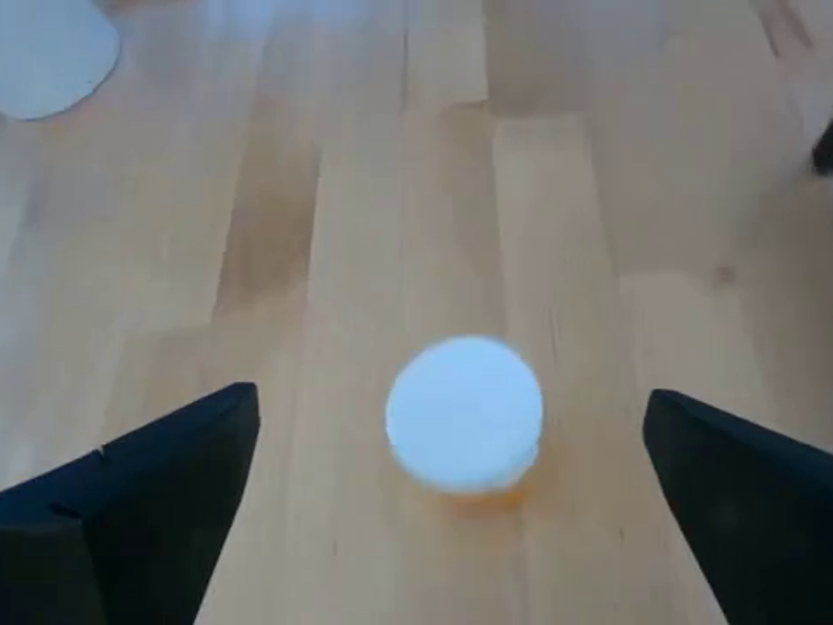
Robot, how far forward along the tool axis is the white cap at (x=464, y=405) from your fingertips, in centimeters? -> About 4 centimeters
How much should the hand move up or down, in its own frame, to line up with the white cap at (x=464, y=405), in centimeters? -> Down 2 centimeters
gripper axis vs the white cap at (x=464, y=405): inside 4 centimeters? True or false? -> True
